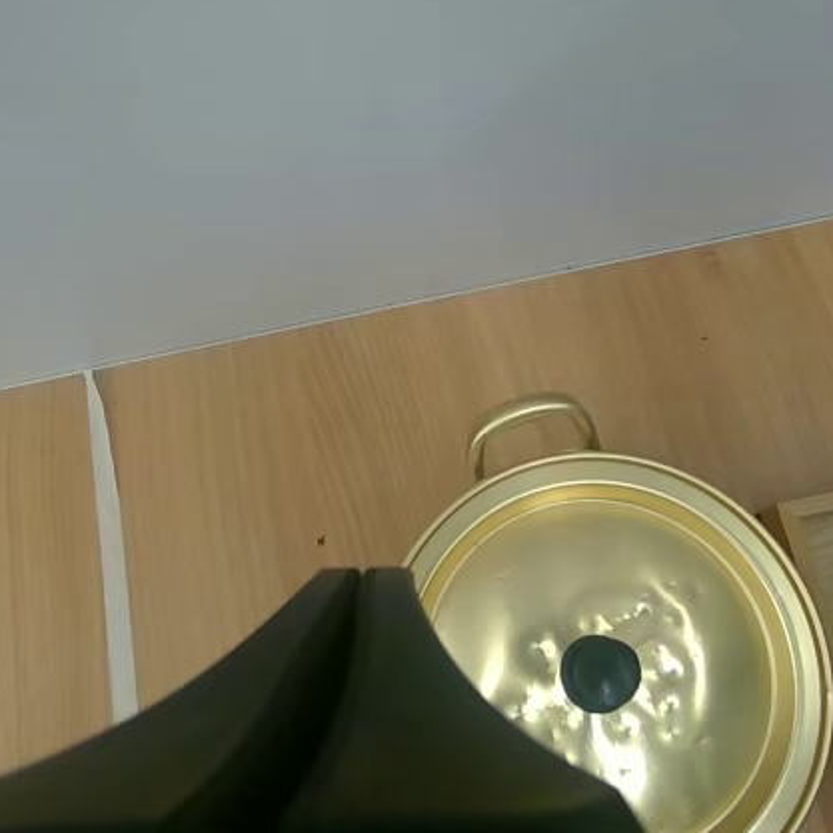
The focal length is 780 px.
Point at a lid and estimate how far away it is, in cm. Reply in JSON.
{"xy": [680, 616], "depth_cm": 29.8}
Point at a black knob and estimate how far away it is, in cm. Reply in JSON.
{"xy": [600, 672], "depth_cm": 26.8}
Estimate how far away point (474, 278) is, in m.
0.414
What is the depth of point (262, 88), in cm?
25.2
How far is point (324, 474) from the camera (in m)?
0.398
